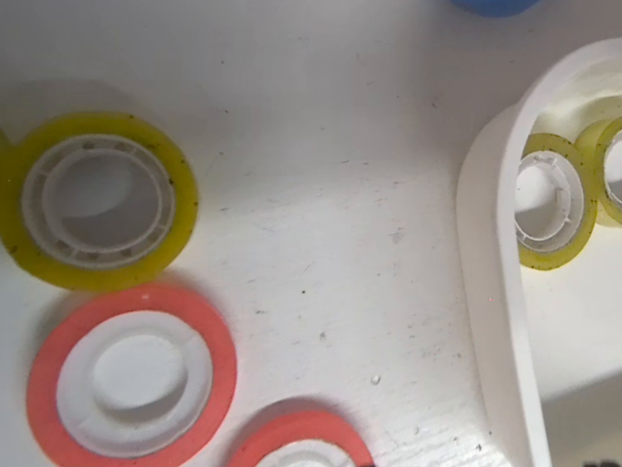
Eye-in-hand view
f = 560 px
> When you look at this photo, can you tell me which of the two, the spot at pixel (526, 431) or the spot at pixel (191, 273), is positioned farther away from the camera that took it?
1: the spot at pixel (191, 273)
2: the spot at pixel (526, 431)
1: the spot at pixel (191, 273)
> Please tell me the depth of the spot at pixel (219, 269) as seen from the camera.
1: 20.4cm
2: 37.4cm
1: 20.4cm
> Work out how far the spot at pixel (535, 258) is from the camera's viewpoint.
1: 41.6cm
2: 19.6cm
2: 19.6cm
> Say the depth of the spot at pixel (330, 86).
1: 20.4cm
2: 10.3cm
1: 20.4cm
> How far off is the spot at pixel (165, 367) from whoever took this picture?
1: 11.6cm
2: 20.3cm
2: 20.3cm
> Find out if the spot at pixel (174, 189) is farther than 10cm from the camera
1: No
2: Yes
2: Yes
